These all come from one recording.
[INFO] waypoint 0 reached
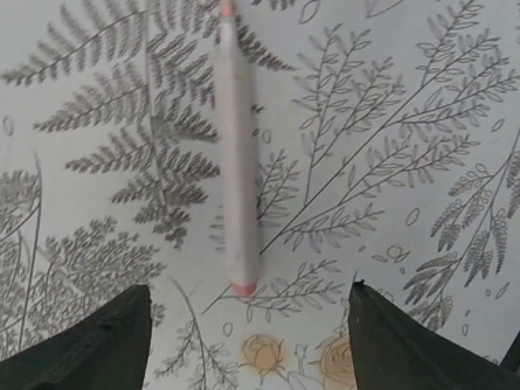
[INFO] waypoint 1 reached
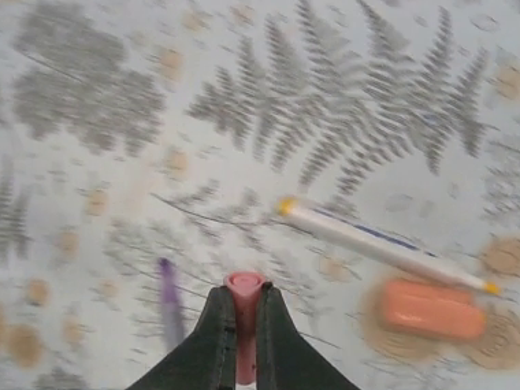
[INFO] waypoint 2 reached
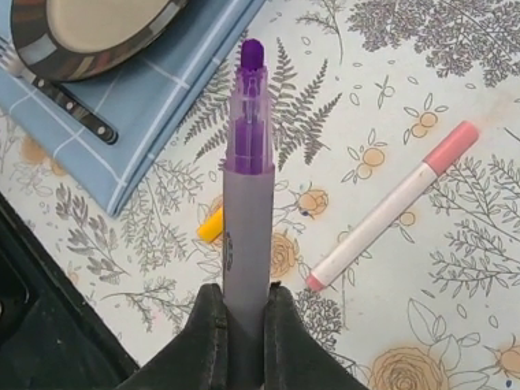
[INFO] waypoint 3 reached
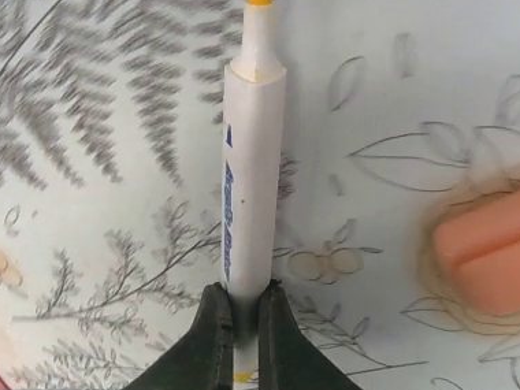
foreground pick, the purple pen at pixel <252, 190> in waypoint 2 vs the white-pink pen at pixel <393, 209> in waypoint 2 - the purple pen
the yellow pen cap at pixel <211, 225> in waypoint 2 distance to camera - 343mm
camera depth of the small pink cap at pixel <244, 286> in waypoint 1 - 139mm
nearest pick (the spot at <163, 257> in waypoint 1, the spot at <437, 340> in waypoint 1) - the spot at <437, 340> in waypoint 1
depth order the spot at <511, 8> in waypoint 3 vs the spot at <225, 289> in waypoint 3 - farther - the spot at <225, 289> in waypoint 3
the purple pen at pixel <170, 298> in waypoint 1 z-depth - 309mm
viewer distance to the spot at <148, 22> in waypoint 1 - 325mm
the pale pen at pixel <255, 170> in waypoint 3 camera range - 122mm
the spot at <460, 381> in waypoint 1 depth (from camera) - 252mm
